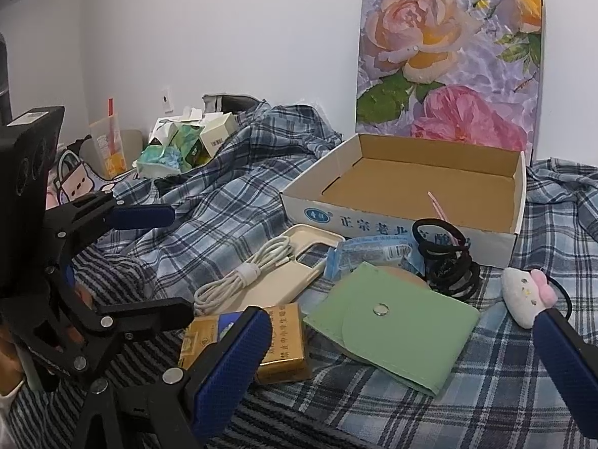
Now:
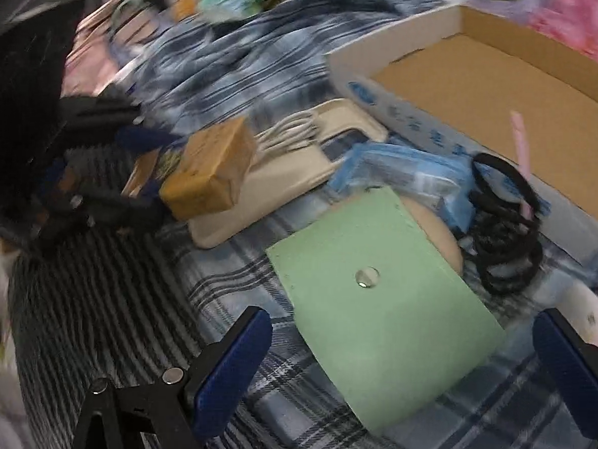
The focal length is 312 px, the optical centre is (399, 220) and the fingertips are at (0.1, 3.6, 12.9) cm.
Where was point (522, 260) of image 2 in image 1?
[467, 274]
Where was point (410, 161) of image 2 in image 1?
[375, 243]
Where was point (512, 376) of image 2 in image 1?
[498, 340]
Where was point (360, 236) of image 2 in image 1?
[365, 291]
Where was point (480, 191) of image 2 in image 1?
[425, 246]
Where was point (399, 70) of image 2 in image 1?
[335, 193]
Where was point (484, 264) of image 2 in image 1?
[445, 286]
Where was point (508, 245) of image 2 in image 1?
[454, 269]
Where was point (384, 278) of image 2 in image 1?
[392, 307]
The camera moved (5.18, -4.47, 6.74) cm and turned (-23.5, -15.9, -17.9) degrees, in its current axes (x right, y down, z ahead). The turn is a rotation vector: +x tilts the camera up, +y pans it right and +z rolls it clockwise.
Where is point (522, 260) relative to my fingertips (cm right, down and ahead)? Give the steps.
Same point in image 1: (467, 274)
Lens distortion: small
Without the rotation = (467, 274) rotated by (23.5, 15.9, 17.9) degrees = (564, 180)
Shift in y = 180 - 260 = -80 px
Pixels from centre = 180 - 220 = -40 px
Depth = (focal length × move down - pixels from centre × move ahead) / shift = (312 × (-4.47) - (-40) × 6.74) / (-80) = (-1394.64 - (-269.6)) / (-80) = -1125.04 / (-80) = 14.1 cm
Right of the camera ≈ 5.9 cm
Down from the camera ≈ 1.9 cm
From the fingertips = (right, down, depth) - fingertips = (5.9, 1.9, 14.1) - (0.1, 3.6, 12.9) = (5.8, -1.7, 1.2) cm
Would the fingertips close on that exact spot? no
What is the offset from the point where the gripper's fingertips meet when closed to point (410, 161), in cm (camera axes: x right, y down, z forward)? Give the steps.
Same point in image 1: (375, 243)
Lens distortion: small
Without the rotation = (375, 243) rotated by (23.5, 15.9, 17.9) degrees = (478, 117)
Shift in x = 478 - 410 = 68 px
Pixels from centre = 478 - 399 = 79 px
Depth = (focal length × move right - pixels from centre × move ahead) / shift = (312 × 5.18 - 79 × 6.74) / 68 = (1616.16 - 532.46) / 68 = 1083.7 / 68 = 15.9 cm
Right of the camera = (x - centre x) × depth / focal length = (410 - 399) × 15.9 / 312 = 0.6 cm
Down from the camera = (y - centre y) × depth / focal length = (161 - 220) × 15.9 / 312 = -3.0 cm
From the fingertips = (right, down, depth) - fingertips = (0.6, -3.0, 15.9) - (0.1, 3.6, 12.9) = (0.5, -6.6, 3.0) cm
Would the fingertips close on that exact spot? no
